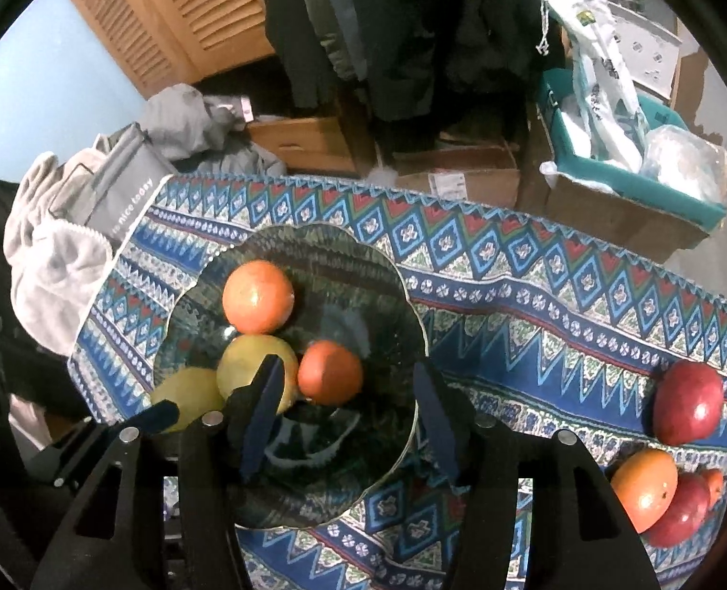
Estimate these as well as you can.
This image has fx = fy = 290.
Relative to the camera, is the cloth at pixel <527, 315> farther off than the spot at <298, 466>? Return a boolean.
False
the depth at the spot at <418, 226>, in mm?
Roughly 248 mm.
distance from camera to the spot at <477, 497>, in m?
Roughly 0.05 m.
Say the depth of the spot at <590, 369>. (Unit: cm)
Roughly 17 cm.
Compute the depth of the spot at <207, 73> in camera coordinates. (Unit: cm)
Roughly 54 cm.
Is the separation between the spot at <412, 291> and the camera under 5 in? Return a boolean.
False
